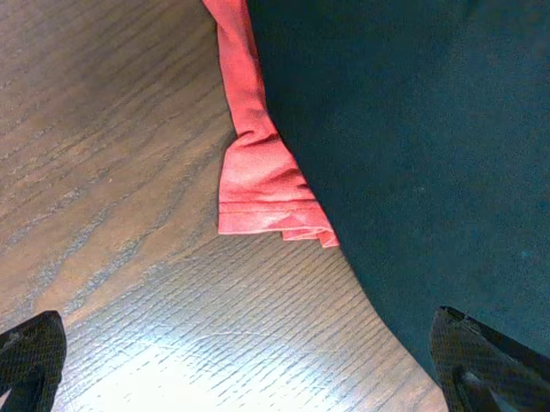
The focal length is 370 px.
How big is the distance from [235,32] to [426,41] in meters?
0.125

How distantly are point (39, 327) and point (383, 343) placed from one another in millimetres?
212

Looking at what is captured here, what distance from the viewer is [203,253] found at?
0.218m

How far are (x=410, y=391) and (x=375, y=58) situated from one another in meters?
0.215

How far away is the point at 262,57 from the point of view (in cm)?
22.1

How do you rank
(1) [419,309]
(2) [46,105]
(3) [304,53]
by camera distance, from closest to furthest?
(2) [46,105], (3) [304,53], (1) [419,309]

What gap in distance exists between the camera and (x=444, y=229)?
0.822ft

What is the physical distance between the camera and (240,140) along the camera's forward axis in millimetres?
219

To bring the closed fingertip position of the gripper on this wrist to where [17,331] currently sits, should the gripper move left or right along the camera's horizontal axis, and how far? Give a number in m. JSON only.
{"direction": "left", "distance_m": 0.049}

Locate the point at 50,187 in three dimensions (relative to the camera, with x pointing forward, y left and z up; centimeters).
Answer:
(19.9, 12.6, 1.1)

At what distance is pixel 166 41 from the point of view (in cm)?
21.3

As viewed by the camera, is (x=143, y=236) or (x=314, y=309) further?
(x=314, y=309)

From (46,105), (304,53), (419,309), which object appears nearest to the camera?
(46,105)

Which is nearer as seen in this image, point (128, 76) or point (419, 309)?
point (128, 76)

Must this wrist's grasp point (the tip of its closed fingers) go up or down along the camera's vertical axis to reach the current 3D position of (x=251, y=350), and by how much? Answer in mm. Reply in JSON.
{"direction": "down", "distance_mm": 53}

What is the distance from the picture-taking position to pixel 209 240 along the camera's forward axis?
219 millimetres

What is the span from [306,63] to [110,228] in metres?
0.152

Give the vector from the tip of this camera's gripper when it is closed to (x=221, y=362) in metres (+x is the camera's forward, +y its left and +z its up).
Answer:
(0.126, 0.024, -0.059)

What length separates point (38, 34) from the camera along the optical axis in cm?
19.7

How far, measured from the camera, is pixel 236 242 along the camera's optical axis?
0.732 feet

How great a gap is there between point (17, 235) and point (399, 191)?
22.8 cm

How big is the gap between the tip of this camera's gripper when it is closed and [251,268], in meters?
0.131

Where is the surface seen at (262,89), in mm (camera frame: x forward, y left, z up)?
(223, 8, 70)

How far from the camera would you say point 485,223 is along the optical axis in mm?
257

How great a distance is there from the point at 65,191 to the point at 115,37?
0.307 feet

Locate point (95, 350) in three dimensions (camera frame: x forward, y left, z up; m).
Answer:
(0.204, 0.103, -0.083)

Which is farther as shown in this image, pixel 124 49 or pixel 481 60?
pixel 481 60
